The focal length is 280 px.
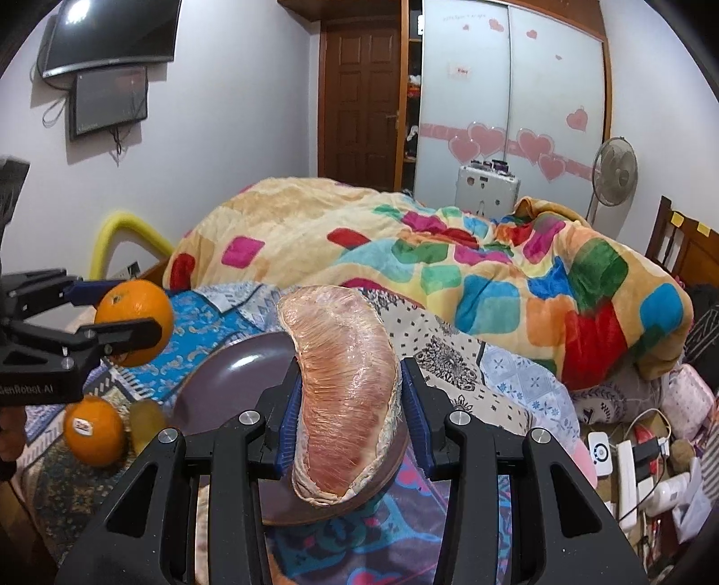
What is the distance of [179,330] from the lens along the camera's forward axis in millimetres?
299

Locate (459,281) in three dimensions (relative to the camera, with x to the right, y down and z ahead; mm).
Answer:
(189, -30, 463)

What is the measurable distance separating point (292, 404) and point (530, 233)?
0.893 m

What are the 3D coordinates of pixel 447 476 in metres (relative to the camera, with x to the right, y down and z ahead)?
(0.028, 0.052, 0.066)

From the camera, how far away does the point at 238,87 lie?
1347 millimetres

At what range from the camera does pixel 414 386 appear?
0.321 feet

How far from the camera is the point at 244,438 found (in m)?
0.067

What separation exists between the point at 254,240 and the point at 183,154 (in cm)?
113.1

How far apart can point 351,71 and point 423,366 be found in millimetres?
2720

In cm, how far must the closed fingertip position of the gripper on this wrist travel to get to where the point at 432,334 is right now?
24.6

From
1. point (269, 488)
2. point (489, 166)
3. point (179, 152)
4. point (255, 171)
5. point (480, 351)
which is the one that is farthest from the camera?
point (255, 171)

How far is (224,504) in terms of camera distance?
4.5 centimetres

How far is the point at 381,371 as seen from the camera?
10.6 cm

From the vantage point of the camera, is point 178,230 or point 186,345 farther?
point 178,230

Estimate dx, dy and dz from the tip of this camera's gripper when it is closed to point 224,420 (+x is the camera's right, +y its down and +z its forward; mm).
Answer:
(-109, 67, 73)

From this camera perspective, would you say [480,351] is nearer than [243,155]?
Yes

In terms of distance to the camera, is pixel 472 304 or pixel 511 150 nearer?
pixel 472 304

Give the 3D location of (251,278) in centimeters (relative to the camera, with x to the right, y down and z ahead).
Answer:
(-19.3, -3.9, 51.1)

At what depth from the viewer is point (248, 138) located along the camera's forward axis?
5.381ft

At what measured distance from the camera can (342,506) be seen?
0.444 feet

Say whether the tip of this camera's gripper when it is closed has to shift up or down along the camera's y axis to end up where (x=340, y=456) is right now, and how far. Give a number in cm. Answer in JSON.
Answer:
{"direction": "down", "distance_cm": 1.9}

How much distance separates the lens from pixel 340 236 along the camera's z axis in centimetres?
59.4

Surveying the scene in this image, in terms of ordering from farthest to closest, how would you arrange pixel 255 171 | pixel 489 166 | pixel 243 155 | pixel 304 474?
1. pixel 255 171
2. pixel 243 155
3. pixel 489 166
4. pixel 304 474

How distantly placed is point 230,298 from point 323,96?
257.1cm

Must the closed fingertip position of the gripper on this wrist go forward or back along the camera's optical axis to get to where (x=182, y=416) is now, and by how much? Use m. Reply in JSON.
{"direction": "forward", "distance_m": 0.056}

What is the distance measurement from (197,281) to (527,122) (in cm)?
203.5

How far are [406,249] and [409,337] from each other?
11.16 inches
